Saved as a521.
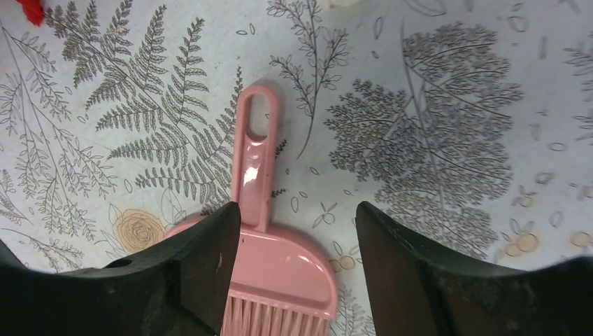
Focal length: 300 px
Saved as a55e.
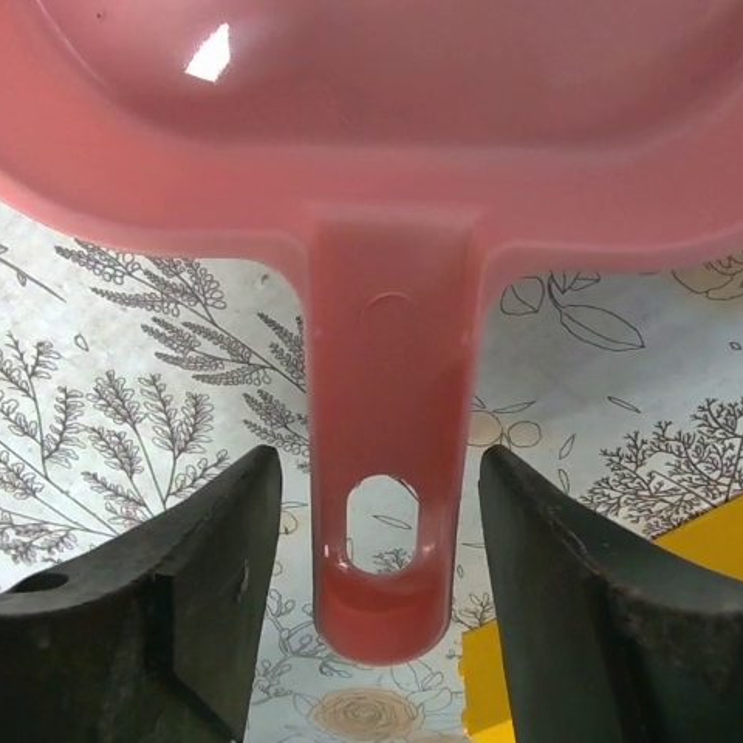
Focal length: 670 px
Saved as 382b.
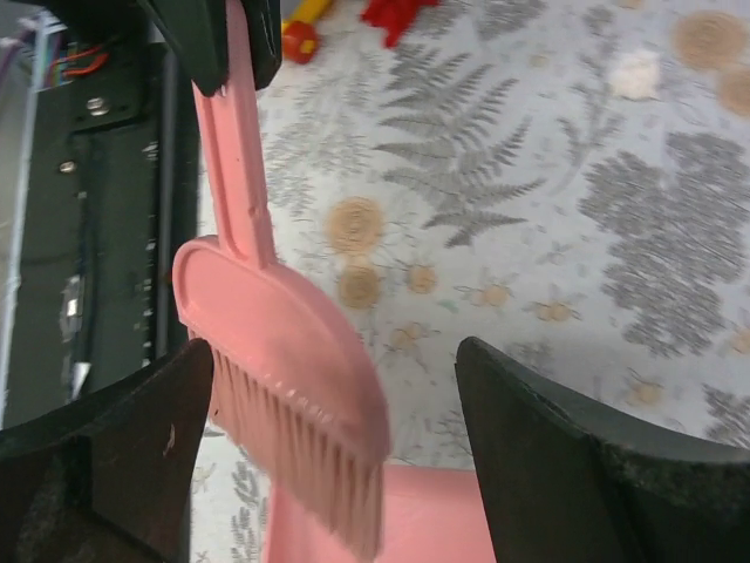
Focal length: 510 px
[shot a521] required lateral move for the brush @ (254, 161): Left.
